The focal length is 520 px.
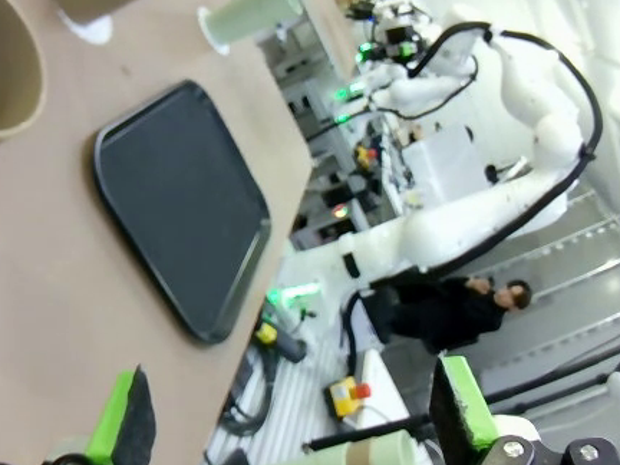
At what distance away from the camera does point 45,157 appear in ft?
1.354

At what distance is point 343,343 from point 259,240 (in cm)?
72.3

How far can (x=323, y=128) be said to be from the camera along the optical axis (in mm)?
2376

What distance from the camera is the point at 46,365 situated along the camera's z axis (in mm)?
346

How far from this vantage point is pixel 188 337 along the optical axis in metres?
0.530

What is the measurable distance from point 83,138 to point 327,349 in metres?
0.956

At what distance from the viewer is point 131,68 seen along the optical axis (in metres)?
0.595

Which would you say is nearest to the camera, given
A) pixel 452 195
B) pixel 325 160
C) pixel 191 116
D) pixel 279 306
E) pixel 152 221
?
pixel 152 221

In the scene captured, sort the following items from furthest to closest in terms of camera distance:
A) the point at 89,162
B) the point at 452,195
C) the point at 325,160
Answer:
the point at 325,160, the point at 452,195, the point at 89,162

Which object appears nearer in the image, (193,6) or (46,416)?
(46,416)

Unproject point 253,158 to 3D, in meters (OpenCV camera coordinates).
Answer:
(-0.094, -0.123, 0.865)

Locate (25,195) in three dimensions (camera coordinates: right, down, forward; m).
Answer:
(-0.227, -0.027, 0.377)

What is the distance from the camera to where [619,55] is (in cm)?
343.1

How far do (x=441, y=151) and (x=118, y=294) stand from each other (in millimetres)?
2403

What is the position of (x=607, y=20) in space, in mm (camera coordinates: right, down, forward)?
(2341, -1561, 3362)

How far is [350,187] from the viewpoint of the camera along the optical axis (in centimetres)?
252.3

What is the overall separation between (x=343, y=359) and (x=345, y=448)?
0.585 meters

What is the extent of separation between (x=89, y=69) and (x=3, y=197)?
0.215 metres

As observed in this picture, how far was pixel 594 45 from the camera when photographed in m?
3.720

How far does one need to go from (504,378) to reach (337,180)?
203.8 cm

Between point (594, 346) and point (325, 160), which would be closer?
point (325, 160)

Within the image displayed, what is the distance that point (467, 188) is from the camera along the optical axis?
98.58 inches

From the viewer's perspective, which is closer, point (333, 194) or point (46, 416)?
point (46, 416)
